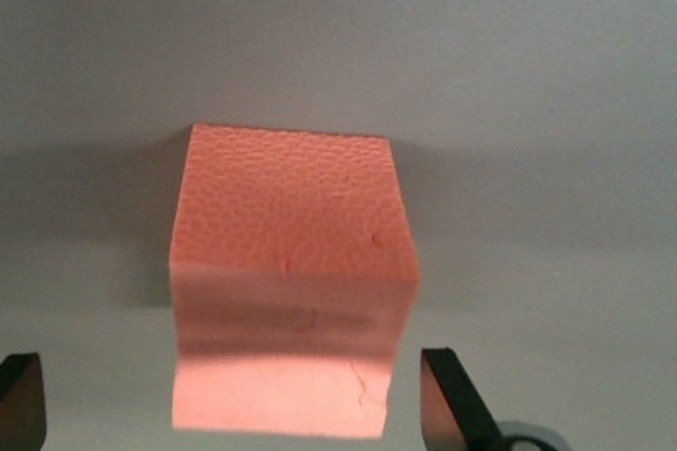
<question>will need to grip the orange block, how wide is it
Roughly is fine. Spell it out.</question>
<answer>six centimetres</answer>
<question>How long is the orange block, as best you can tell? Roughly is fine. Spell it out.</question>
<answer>eight centimetres</answer>
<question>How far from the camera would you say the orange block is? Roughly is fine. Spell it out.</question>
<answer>fifteen centimetres</answer>
